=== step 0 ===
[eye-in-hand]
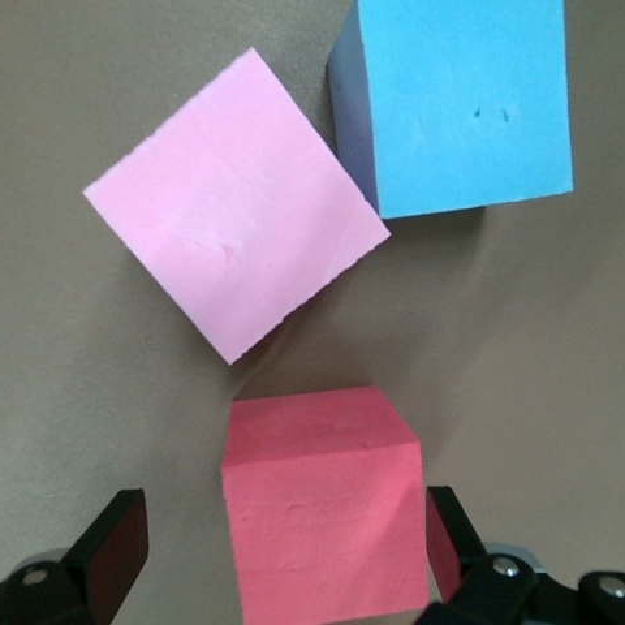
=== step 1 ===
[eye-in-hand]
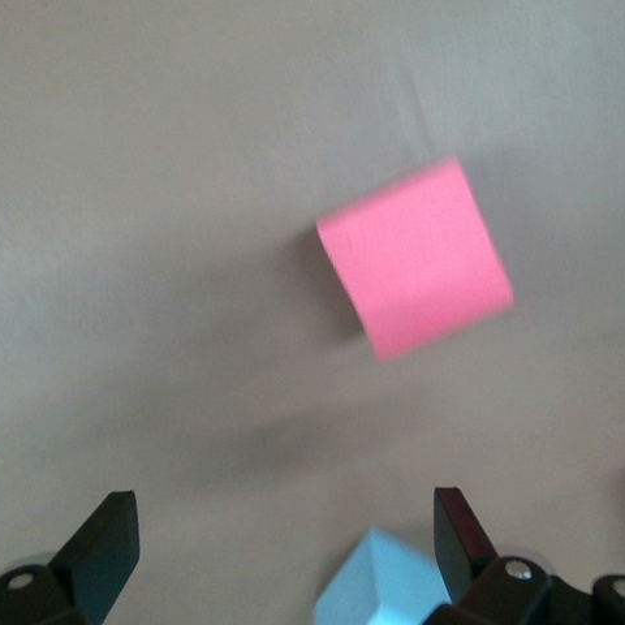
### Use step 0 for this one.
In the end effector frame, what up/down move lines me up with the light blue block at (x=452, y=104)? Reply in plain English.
Nudge it 12.0 centimetres up.

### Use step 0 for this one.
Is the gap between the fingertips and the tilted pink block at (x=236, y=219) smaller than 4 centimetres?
Nope

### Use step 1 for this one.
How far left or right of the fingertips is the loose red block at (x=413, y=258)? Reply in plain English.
Looks like 4.8 centimetres right.

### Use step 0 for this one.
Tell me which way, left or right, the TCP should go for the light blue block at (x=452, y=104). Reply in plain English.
That's right.

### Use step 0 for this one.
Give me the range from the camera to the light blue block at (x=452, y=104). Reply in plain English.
I'd say 13.9 centimetres.

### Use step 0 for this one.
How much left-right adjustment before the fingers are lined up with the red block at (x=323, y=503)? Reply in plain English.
About 1.2 centimetres right, I think.

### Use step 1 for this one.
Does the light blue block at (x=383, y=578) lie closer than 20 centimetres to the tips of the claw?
Yep

